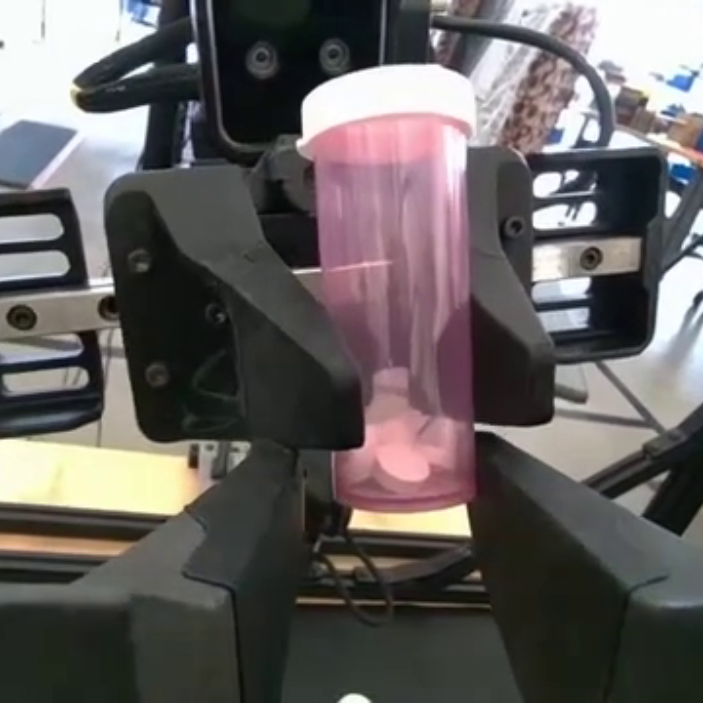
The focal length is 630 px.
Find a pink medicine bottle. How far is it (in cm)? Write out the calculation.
Location: (389, 114)
Edge pixels: (385, 510), (387, 67)
Span in pixels = √((387 - 385)² + (510 - 67)²) = 443 px
Actual span ≈ 6.3 cm
Depth = focal length · actual span / span in pixels = 630 · 6.3 / 443 = 9.0 cm
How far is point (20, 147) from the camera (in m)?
3.935
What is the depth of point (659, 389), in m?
3.211
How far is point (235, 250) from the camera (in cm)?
11.7
